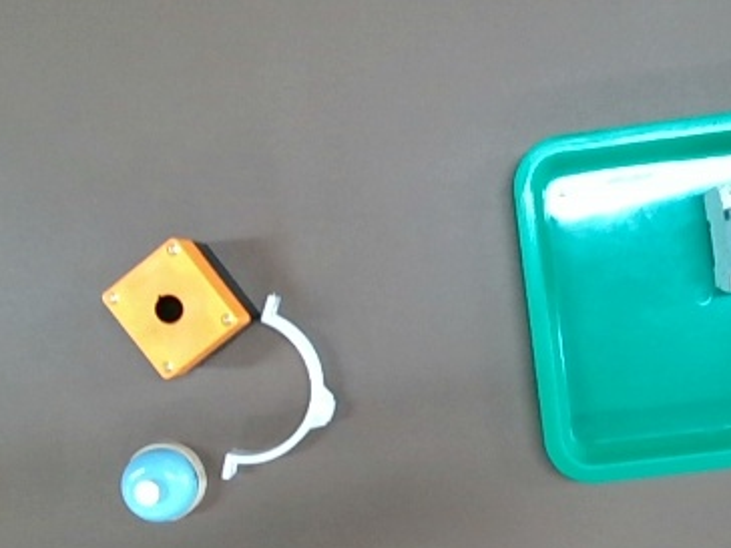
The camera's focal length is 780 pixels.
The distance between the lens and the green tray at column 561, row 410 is 57.5 cm.
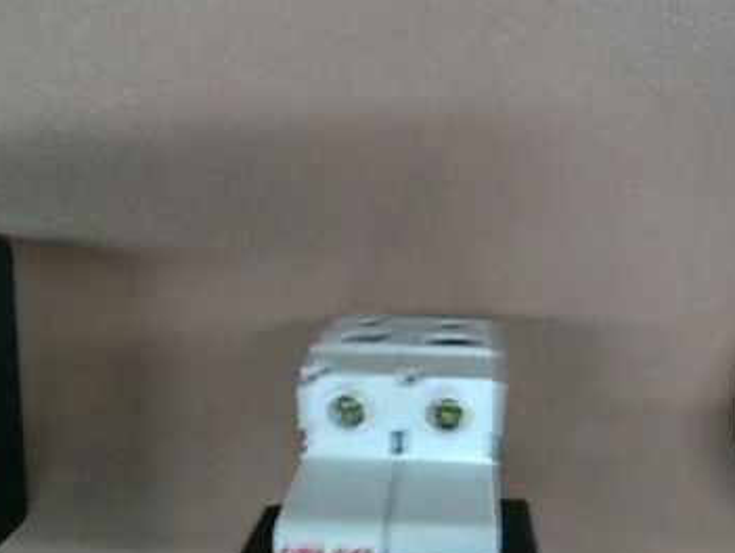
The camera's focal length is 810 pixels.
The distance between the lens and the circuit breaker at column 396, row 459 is 15.0 cm.
